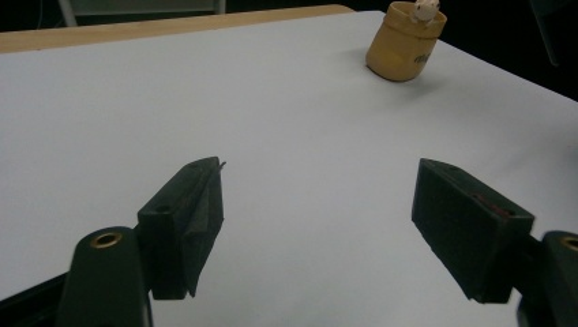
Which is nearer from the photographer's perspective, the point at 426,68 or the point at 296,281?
the point at 296,281

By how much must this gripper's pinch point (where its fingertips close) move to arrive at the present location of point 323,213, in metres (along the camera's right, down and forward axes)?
(0.015, 0.028, 0.101)

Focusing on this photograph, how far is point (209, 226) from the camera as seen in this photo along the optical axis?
85 mm

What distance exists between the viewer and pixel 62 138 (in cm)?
21.8

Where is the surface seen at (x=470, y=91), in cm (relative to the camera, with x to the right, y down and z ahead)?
(25.7, -10.2, 41.6)

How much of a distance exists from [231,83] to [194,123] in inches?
3.15

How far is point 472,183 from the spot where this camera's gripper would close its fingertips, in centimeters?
5.2

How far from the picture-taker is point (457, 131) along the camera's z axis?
0.335 meters

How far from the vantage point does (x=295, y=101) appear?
0.317 meters

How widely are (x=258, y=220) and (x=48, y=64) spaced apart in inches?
10.27

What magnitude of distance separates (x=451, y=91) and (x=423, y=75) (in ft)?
0.154

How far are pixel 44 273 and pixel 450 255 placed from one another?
186 millimetres

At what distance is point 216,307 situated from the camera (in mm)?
155

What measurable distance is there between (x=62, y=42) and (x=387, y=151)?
39.3 cm

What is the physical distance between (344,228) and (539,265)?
0.482 feet

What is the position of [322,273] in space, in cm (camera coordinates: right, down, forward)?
(2.0, 6.7, 18.0)

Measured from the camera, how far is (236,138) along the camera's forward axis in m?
0.256

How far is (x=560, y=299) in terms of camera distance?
0.054 metres

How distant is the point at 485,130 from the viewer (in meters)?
0.348

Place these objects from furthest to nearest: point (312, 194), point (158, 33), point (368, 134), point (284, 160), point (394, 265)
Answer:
point (158, 33) > point (368, 134) > point (284, 160) > point (312, 194) > point (394, 265)

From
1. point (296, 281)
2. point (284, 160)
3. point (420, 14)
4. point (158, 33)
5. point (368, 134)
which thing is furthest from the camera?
point (158, 33)

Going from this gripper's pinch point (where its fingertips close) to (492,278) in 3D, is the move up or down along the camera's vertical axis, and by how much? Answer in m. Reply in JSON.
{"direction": "down", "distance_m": 0.020}

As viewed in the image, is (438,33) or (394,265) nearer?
(394,265)

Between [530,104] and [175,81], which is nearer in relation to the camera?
[175,81]

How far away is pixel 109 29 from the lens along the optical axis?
0.399 metres

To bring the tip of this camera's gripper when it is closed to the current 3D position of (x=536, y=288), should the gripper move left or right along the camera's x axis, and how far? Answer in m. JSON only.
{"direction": "right", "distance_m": 0.044}

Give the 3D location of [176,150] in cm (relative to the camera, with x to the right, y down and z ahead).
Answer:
(-8.8, -1.0, 23.2)
